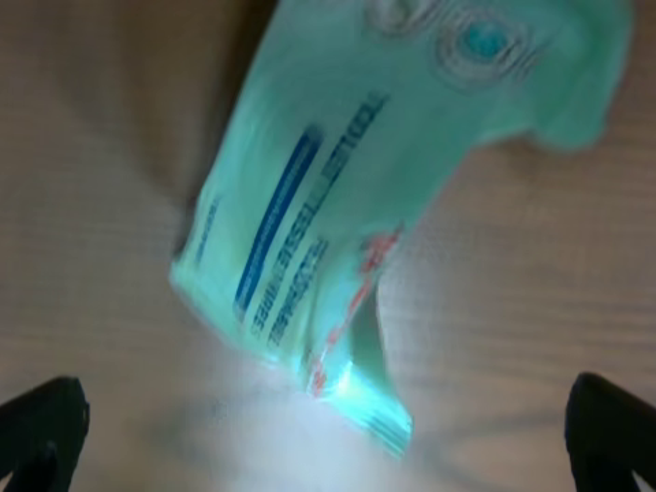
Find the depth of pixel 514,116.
about 3.1 in
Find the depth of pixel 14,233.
about 5.2 in
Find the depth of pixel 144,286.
about 5.7 in
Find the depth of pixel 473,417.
about 7.2 in
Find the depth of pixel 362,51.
about 3.0 in
